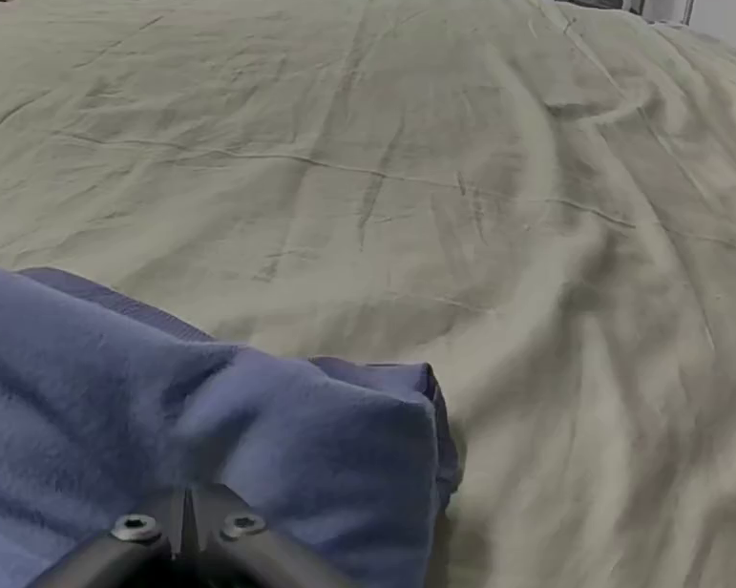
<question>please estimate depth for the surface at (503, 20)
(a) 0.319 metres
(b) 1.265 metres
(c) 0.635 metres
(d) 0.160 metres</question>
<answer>c</answer>
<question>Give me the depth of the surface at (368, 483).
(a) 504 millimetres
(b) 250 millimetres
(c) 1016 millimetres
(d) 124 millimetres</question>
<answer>d</answer>
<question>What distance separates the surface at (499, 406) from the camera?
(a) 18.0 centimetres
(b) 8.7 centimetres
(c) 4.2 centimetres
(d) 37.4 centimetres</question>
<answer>a</answer>
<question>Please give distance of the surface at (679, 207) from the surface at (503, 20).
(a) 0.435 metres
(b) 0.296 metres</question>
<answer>a</answer>
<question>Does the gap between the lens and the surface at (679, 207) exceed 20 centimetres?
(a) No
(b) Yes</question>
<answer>b</answer>
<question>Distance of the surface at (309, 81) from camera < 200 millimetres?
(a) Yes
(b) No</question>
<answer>b</answer>
